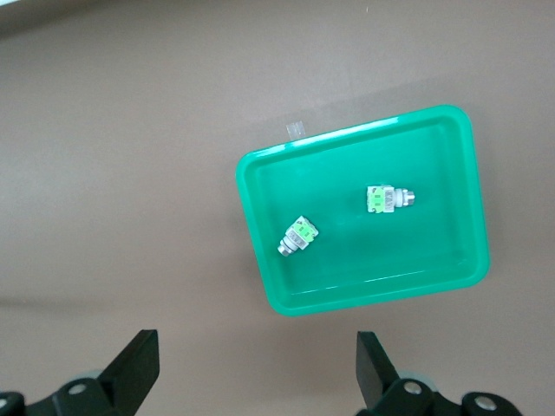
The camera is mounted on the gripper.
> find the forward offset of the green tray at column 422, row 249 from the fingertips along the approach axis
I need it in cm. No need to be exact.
35
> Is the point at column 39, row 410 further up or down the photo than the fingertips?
Down
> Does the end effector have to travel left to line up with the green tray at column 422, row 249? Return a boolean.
False
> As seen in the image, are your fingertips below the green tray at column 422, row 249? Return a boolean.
True
